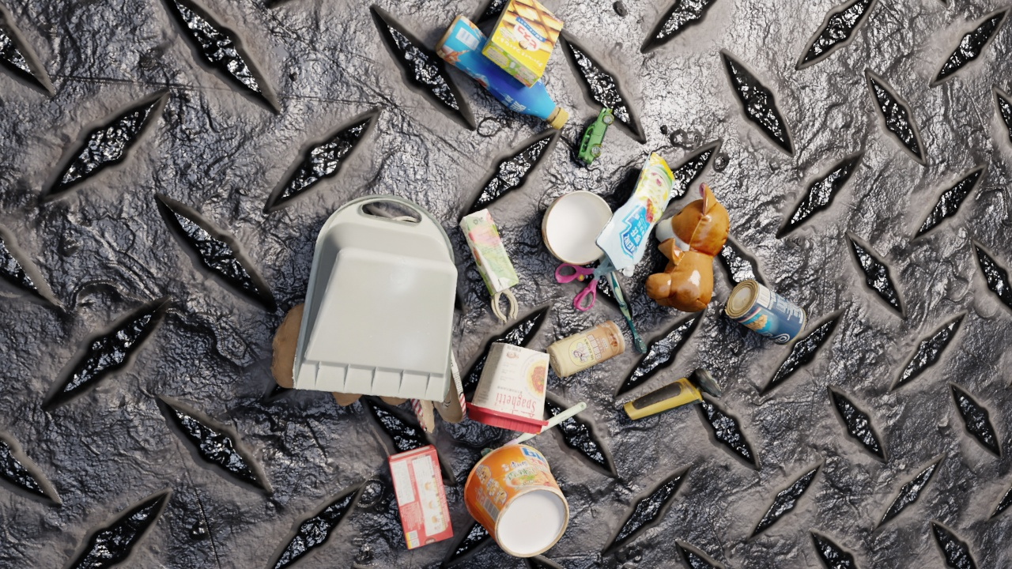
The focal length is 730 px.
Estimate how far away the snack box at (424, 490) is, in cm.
114.2
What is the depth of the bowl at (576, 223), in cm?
112.7
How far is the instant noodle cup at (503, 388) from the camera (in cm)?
111.7
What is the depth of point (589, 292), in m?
1.16
